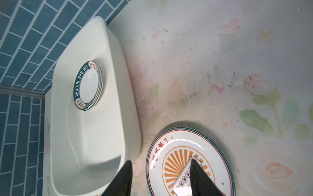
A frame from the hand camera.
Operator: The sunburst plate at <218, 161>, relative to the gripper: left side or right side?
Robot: right
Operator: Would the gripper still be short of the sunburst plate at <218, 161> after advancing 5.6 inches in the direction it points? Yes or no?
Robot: no
